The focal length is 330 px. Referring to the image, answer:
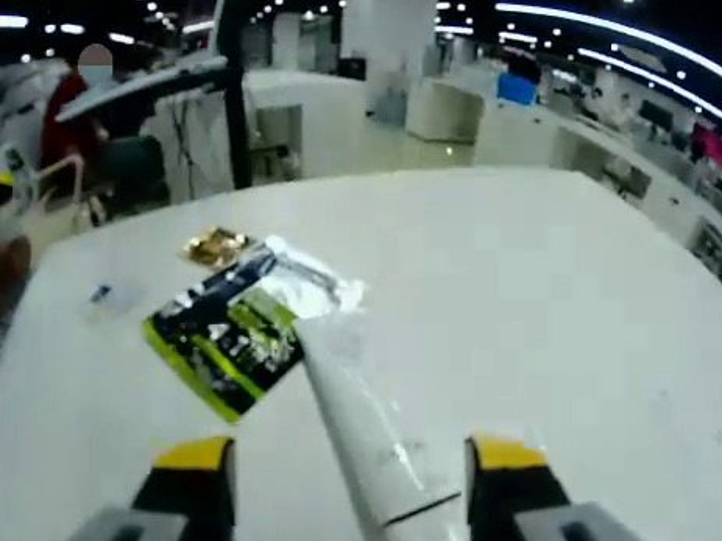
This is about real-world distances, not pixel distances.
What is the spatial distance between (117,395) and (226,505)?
0.537ft

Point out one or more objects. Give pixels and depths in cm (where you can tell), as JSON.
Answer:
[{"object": "seated person", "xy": [84, 127]}, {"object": "green-and-black sachet", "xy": [230, 334], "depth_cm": 22.0}, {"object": "small gold packet", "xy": [214, 247], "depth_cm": 30.6}, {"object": "white table", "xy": [601, 315], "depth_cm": 27.3}, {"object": "white tube", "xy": [357, 432], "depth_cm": 17.4}]

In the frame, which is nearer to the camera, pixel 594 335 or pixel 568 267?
pixel 594 335

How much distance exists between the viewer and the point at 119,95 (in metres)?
0.314

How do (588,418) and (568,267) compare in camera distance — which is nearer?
(588,418)

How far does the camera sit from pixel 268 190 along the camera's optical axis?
0.421 metres

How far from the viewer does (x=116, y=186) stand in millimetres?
1184

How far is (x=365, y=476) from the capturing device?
0.153m

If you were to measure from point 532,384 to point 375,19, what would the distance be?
4479mm

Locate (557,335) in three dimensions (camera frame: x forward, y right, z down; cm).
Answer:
(24.7, 17.4, 5.4)

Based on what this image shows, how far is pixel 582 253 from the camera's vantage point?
36.9 cm

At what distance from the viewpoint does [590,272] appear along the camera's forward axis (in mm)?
336

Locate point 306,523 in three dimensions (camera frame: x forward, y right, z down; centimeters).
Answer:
(12.8, -2.7, 12.8)

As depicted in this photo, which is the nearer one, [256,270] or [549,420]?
[549,420]

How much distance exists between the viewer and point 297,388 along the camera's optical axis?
194 mm

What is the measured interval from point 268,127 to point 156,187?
0.774m

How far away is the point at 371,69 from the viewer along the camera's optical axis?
364.4cm

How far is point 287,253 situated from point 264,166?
6.123 ft
